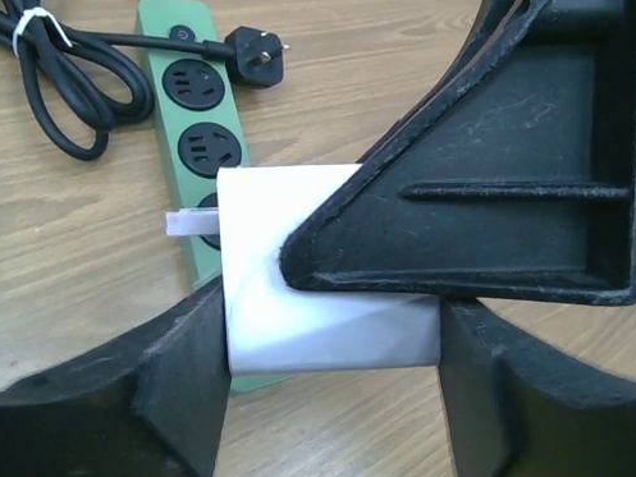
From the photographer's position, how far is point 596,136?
0.11m

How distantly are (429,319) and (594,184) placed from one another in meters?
0.05

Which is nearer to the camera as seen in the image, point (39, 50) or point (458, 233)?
point (458, 233)

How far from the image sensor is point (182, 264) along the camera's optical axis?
0.30m

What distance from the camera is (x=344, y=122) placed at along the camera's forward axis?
14.81 inches

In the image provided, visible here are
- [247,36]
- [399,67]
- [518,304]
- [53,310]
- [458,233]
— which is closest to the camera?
[458,233]

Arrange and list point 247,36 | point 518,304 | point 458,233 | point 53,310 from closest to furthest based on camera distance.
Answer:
point 458,233 < point 53,310 < point 247,36 < point 518,304

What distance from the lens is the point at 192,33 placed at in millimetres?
317

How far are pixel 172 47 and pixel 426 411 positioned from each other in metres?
0.28

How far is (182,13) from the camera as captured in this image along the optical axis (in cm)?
32.1

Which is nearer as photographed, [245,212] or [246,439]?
[245,212]

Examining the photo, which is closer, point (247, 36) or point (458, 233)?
point (458, 233)

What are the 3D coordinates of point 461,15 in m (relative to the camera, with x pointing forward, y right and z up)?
(0.476, 0.140, 0.218)

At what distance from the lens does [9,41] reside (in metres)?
0.29

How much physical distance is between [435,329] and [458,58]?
84 millimetres

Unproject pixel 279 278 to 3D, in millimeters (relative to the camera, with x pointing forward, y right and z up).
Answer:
(126, -9, -10)

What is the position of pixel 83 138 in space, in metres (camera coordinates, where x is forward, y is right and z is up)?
(0.301, -0.136, 0.058)

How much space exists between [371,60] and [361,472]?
0.31 m

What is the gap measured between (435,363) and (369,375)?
0.635ft

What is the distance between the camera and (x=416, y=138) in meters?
0.11

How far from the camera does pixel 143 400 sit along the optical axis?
0.09m

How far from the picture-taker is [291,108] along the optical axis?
1.190 ft

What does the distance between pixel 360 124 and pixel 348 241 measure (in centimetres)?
28.0
